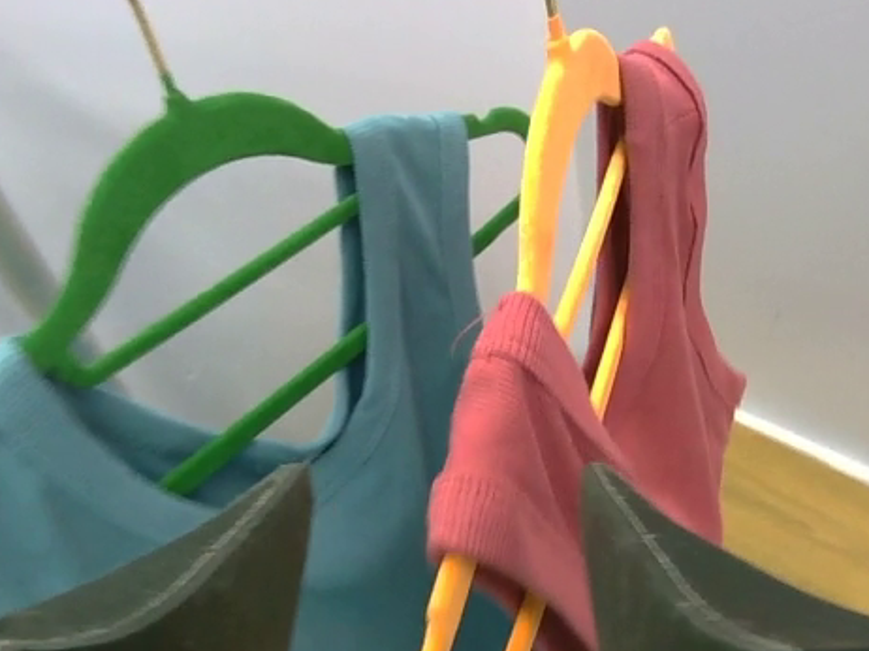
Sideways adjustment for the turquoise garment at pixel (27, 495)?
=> 139 millimetres to the left
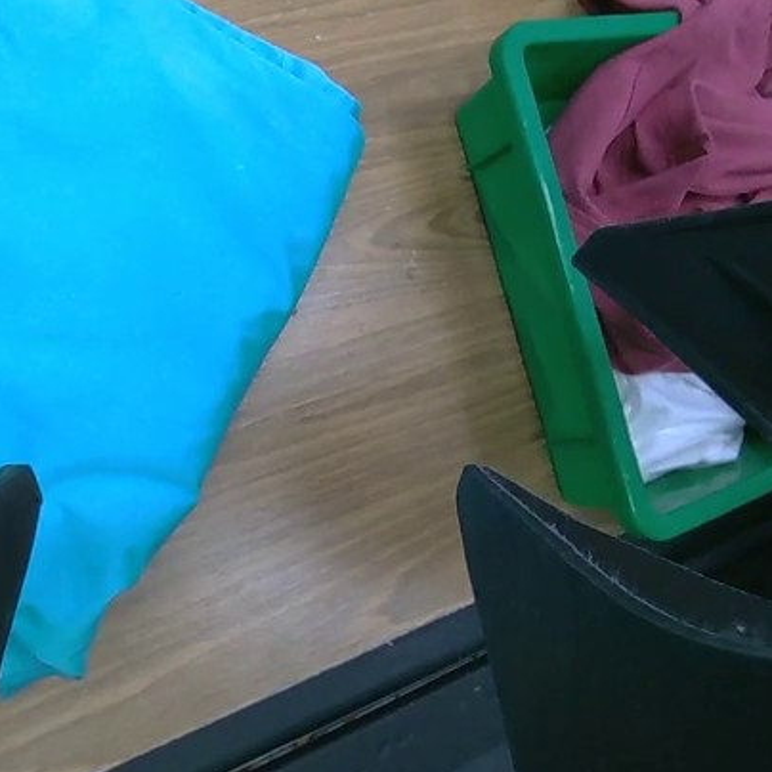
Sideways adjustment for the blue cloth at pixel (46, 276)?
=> 83 millimetres to the left
